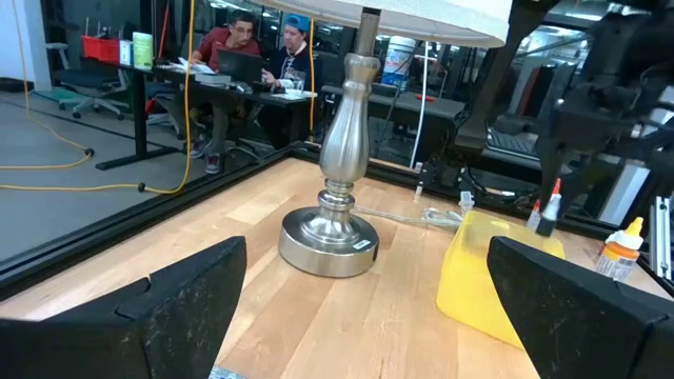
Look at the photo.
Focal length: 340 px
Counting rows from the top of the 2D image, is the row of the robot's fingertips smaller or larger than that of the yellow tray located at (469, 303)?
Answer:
smaller
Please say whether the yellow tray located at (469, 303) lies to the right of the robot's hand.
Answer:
yes
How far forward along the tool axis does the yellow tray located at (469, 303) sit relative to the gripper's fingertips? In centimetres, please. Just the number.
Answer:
20.4
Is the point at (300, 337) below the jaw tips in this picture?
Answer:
yes
